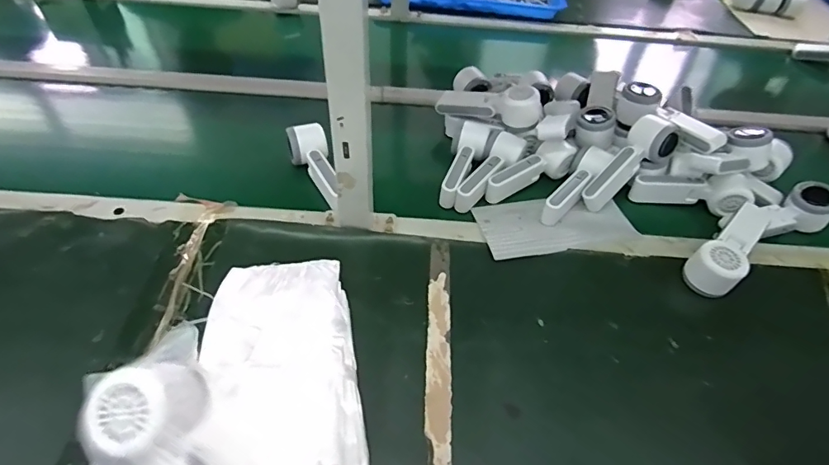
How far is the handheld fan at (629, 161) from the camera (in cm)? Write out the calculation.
Opposite edges: (665, 120), (594, 211)
Physical size: about 17.1 cm
Size in the image = sqrt((665 - 594)^2 + (211 - 120)^2) = 115 px
Focal length: about 470 px
Depth = focal length * physical size / size in the image = 470 * 17.1 / 115 = 69.9 cm
